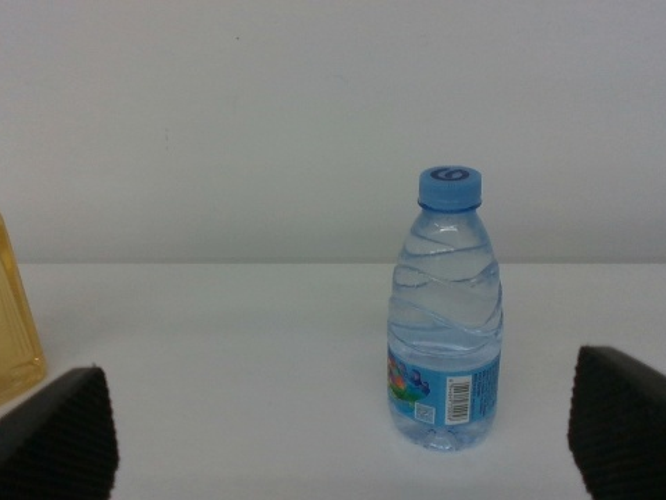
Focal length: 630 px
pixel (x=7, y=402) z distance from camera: 43.6 centimeters
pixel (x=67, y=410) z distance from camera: 10.0 centimeters
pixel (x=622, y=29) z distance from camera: 55.6 centimeters
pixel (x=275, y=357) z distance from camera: 47.2 centimeters
